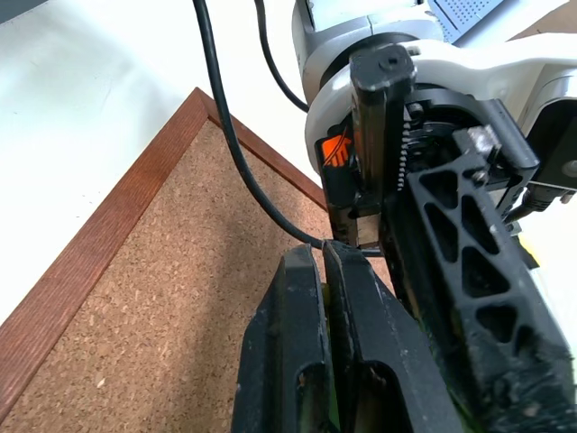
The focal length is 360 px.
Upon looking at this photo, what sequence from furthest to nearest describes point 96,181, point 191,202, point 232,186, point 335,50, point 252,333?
point 232,186 → point 191,202 → point 96,181 → point 335,50 → point 252,333

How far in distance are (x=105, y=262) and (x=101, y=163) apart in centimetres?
5.2

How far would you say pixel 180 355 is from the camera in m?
0.141

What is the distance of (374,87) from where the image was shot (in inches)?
3.27

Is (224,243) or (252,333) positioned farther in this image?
(224,243)

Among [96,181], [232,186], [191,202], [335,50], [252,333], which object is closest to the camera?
[252,333]

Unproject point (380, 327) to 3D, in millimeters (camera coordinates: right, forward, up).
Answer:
(17, 64, -20)

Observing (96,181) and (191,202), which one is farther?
(191,202)

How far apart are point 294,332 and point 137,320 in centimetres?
9.5

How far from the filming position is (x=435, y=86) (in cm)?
11.1

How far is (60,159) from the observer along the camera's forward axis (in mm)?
154

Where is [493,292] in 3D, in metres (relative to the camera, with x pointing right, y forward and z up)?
(0.044, 0.074, -0.016)

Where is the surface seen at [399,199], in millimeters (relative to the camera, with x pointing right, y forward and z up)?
(32, 99, 5)

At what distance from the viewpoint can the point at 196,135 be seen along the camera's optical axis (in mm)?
212

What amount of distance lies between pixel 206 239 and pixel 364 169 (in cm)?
10.3

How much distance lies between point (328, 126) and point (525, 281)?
7.8cm

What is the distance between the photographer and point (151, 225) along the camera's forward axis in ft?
0.528

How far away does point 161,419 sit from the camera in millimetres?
126

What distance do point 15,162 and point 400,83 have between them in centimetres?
14.7

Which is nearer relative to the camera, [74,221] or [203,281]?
[74,221]

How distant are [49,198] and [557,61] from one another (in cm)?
18.3

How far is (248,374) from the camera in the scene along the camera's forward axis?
0.060 metres

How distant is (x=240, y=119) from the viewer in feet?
0.853
